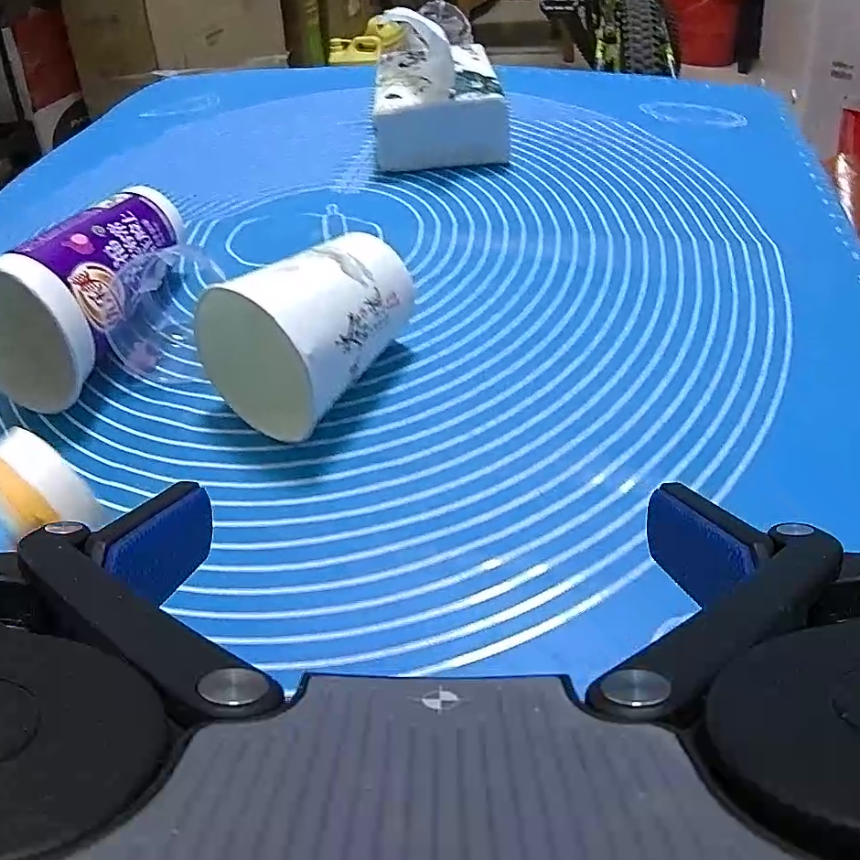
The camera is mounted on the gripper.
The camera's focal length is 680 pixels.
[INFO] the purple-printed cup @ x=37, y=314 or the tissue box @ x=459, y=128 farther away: The tissue box.
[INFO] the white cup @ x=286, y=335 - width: 59mm.
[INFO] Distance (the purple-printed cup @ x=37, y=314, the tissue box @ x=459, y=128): 289mm.
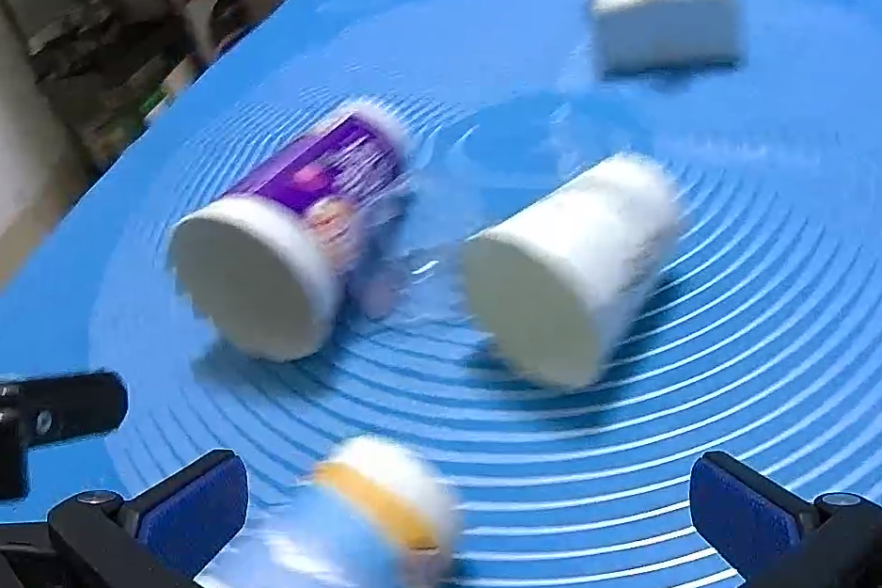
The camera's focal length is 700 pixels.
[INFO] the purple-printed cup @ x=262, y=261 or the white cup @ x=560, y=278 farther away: The purple-printed cup.
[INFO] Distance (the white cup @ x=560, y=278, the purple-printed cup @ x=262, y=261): 121mm.
